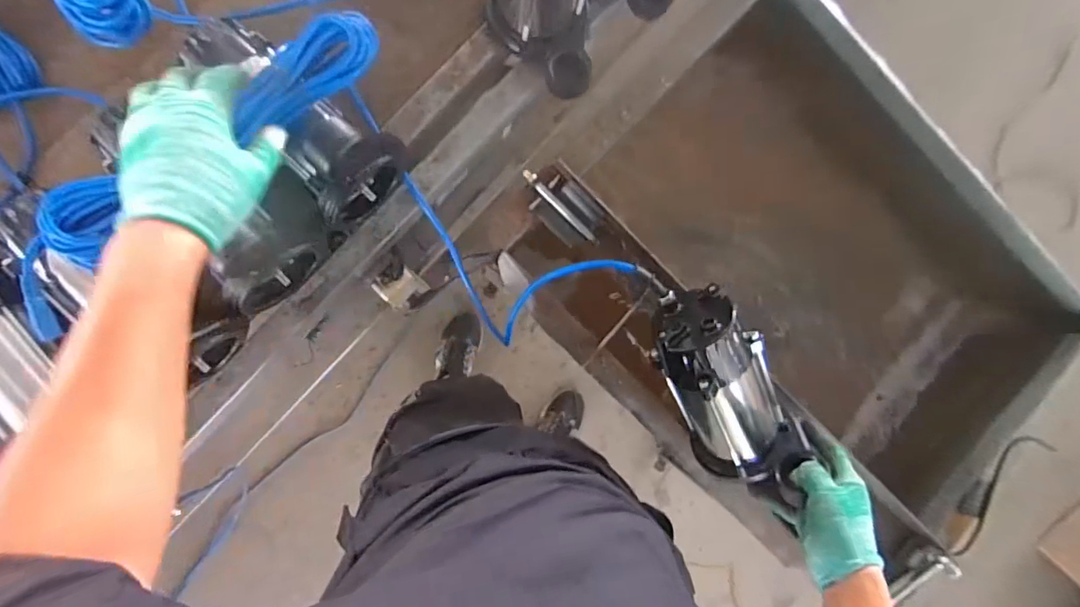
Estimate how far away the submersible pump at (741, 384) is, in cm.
56.1
